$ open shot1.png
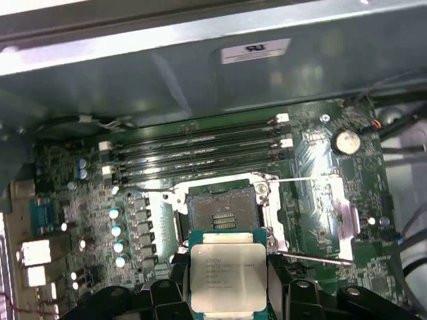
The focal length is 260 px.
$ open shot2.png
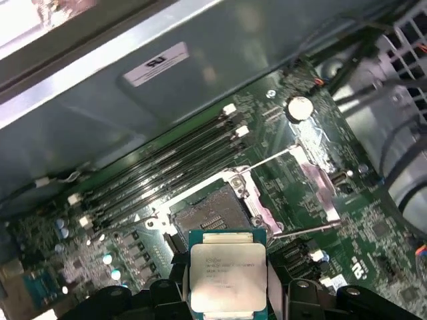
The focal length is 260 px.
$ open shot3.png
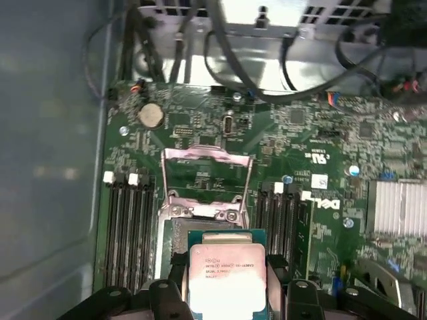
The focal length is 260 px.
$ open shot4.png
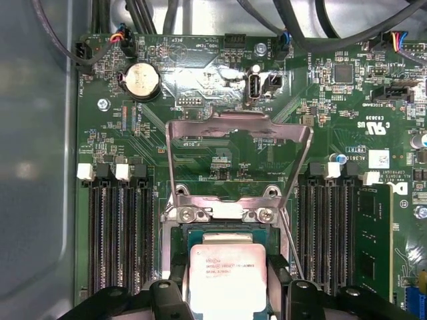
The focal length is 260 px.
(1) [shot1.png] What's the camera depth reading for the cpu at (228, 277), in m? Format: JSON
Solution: {"answer_m": 0.143}
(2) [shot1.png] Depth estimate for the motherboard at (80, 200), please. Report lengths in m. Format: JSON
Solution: {"answer_m": 0.235}
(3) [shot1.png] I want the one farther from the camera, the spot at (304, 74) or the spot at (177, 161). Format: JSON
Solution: {"answer": "spot at (177, 161)"}
